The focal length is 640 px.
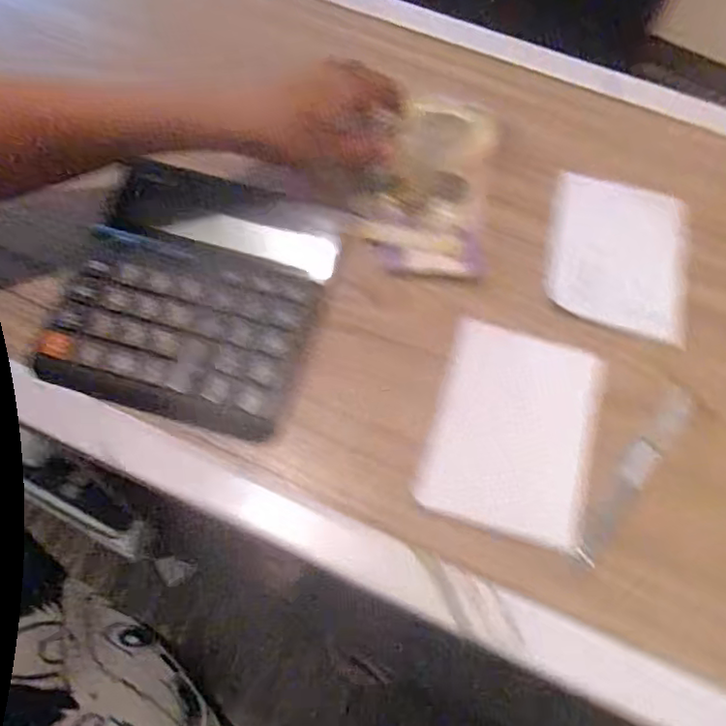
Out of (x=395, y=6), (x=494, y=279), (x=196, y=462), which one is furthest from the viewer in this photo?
(x=395, y=6)

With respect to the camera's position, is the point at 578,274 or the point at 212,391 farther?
the point at 578,274

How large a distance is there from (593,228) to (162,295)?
0.293 m

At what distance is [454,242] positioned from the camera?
16.87 inches

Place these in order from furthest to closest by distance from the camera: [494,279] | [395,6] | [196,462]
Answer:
[395,6]
[494,279]
[196,462]

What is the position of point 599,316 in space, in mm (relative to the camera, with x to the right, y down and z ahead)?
(154, -31, 414)

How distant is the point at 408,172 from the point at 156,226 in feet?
0.581

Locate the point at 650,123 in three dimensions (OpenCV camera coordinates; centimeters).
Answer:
(22.4, -18.7, 49.7)

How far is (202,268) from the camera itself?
1.303 feet

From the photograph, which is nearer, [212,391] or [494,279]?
[212,391]

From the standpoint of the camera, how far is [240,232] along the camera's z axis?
40.9 cm

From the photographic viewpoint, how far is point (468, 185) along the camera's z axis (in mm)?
451

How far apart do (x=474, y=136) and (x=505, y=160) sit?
0.029 metres

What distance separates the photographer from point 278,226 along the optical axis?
414mm

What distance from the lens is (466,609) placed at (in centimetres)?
33.2

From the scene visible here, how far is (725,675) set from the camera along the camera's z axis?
331 mm

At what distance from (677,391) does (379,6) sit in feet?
1.296

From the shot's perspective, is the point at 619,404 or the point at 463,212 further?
the point at 463,212

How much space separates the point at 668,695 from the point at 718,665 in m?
0.040

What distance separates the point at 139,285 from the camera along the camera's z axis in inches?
15.29

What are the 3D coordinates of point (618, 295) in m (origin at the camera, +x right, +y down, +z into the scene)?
(0.168, -0.044, 0.419)

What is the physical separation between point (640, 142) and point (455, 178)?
0.156m

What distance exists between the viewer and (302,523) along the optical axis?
1.160ft
